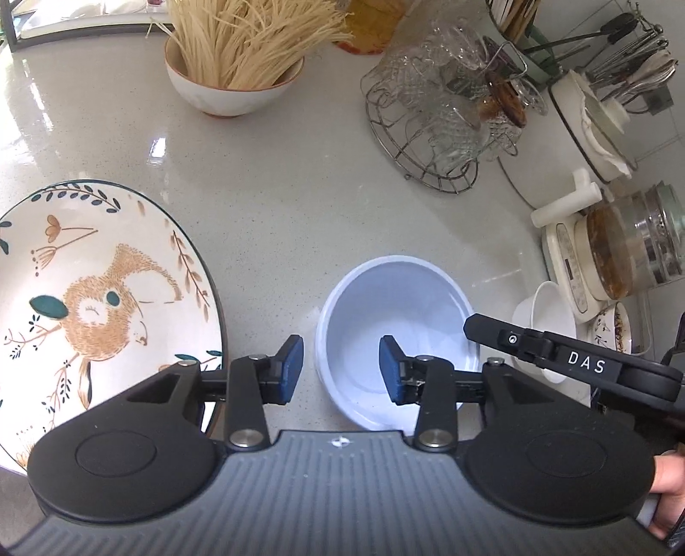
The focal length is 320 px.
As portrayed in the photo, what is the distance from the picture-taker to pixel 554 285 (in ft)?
1.071

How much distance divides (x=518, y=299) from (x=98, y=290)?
1.400ft

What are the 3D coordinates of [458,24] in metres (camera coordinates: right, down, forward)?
(0.144, -0.305, 0.294)

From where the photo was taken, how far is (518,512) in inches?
1.39

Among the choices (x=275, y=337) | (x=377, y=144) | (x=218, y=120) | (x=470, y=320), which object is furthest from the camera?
(x=377, y=144)

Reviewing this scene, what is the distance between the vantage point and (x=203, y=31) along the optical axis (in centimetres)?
18.0

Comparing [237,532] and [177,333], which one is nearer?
[237,532]

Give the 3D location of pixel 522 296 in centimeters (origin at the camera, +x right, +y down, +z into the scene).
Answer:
(23.4, 3.6, 36.8)

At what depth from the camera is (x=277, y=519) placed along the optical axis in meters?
0.038

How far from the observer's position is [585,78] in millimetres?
358

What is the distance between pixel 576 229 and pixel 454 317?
38.7cm

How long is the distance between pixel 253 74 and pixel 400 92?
0.449ft

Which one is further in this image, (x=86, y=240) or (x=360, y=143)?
(x=360, y=143)

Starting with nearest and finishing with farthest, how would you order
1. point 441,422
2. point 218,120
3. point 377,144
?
1. point 441,422
2. point 218,120
3. point 377,144

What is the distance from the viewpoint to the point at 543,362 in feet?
0.505

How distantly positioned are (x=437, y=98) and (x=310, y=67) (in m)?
0.163

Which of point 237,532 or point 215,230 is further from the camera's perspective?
point 215,230

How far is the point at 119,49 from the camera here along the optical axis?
0.729 feet

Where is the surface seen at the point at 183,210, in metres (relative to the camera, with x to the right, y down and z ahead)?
(-0.122, -0.045, 0.221)

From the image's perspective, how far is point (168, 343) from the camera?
0.169m

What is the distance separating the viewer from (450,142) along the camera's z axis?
0.884ft

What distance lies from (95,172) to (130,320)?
0.136m

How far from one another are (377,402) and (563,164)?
38.7 centimetres
